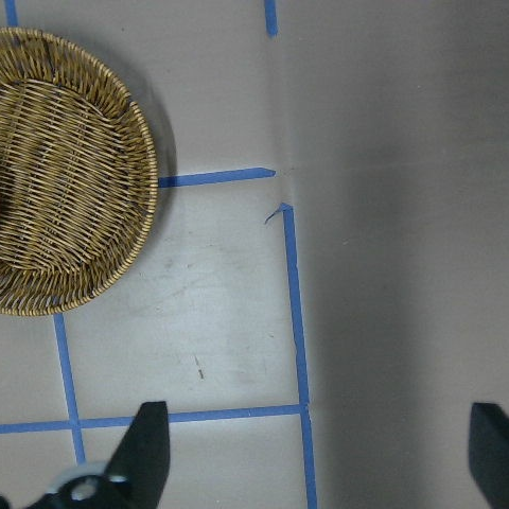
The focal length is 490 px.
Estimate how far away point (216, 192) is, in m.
0.47
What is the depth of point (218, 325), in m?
0.48
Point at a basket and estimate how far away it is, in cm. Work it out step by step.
Location: (23, 106)
Opposite edges: (41, 32), (41, 314)
Span in the image = 314 - 32 = 282 px
Real span ~ 24.8 cm
Distance from the camera = focal length * real span / span in the image = 490 * 24.8 / 282 = 43.1 cm
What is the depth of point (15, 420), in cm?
50.9
